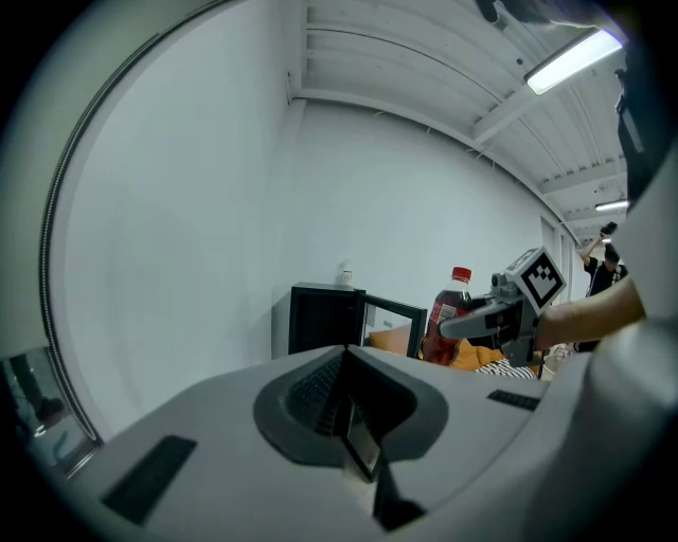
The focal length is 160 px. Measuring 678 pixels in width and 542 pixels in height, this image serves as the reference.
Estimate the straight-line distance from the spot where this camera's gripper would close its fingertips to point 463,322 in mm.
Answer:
160

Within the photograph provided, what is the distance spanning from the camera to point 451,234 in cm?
135.2

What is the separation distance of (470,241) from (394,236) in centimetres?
91.4

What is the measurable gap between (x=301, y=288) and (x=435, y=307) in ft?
2.290

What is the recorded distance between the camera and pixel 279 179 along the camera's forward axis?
3.605ft

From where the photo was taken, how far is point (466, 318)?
170 mm

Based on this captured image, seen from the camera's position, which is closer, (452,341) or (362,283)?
(452,341)

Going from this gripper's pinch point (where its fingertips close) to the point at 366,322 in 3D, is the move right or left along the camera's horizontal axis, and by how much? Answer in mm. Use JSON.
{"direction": "right", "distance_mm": 119}

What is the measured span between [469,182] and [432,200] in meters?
0.706

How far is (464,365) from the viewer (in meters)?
1.055

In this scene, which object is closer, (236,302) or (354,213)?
(236,302)

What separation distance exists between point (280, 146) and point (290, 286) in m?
1.169

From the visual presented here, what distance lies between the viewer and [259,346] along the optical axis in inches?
40.40

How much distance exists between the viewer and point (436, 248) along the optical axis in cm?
132.3

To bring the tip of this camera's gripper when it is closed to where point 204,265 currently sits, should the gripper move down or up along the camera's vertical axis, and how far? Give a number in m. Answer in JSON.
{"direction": "up", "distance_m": 0.071}

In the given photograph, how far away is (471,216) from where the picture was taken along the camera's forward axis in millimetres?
1399

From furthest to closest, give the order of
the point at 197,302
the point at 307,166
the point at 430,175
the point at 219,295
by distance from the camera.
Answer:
the point at 430,175 → the point at 307,166 → the point at 219,295 → the point at 197,302

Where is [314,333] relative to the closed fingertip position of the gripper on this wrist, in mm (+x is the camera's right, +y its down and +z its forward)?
(-170, 326, 783)

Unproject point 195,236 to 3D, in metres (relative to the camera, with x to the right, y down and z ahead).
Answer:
(-0.537, -0.121, 0.460)

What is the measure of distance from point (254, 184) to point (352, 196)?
0.734 meters

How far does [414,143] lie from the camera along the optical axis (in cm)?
132.7

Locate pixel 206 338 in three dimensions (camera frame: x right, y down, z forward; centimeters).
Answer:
(-57.4, 29.2, 52.5)

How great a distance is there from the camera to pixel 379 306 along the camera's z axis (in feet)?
2.241

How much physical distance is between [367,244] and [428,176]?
0.980m

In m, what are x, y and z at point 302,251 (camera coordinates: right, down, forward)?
(-0.295, -0.136, 1.174)

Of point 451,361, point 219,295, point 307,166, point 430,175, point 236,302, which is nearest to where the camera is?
point 451,361
